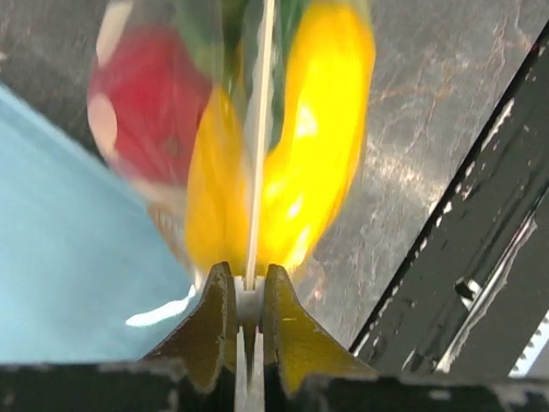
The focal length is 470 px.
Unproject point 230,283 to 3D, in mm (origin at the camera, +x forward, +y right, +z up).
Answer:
(120, -11, -20)

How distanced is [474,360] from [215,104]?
31.6 cm

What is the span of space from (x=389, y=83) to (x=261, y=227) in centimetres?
24.9

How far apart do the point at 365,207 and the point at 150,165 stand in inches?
8.42

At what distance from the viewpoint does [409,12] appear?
35.4 cm

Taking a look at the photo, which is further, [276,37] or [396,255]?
[396,255]

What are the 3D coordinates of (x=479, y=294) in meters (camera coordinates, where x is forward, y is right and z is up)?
(0.366, 0.158, -0.068)

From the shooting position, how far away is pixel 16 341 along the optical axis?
33.9 cm

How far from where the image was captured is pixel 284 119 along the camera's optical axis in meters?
0.151

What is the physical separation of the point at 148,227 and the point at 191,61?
0.662 feet

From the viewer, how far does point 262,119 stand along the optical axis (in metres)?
0.142

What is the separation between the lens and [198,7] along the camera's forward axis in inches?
6.50

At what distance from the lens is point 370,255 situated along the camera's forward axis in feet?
1.183

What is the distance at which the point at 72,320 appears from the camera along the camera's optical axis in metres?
0.342

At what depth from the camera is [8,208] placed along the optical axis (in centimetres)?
33.4

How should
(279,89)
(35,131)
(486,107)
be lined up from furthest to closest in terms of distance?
(486,107) → (35,131) → (279,89)

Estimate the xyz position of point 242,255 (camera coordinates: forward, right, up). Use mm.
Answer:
(139, -9, -14)

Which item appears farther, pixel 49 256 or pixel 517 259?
pixel 517 259

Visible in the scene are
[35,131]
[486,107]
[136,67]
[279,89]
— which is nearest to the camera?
[279,89]

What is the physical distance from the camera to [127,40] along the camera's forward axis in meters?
0.185

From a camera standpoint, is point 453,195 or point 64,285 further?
point 453,195

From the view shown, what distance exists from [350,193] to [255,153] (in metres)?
0.224

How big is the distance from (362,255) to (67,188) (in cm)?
22.4
